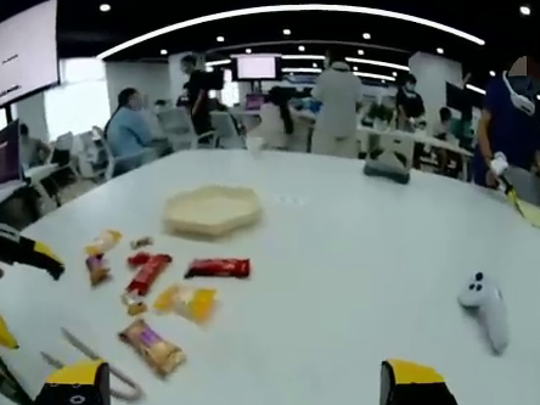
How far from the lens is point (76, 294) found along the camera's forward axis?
28.5cm

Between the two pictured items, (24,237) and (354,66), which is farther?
(354,66)

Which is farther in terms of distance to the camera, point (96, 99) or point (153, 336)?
point (96, 99)

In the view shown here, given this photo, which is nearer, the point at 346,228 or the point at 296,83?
the point at 346,228

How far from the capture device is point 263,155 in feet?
3.66

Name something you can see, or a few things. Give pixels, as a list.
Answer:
- white controller (487, 307)

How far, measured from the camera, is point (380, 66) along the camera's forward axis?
5.43 metres

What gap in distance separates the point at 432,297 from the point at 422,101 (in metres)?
4.22

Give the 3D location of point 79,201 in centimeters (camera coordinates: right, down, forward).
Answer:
(-61.3, -3.0, 67.5)

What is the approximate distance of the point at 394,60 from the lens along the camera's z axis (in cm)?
520.6

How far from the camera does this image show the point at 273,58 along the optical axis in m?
2.80

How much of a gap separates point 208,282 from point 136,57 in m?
6.62

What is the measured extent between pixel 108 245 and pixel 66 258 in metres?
0.10

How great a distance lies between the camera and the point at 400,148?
252.4 cm

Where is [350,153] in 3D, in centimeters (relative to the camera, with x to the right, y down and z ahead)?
(83.4, -52.0, 255.0)

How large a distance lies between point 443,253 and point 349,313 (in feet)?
0.88

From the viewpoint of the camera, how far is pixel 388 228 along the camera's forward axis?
492 mm

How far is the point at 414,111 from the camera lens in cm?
335.6
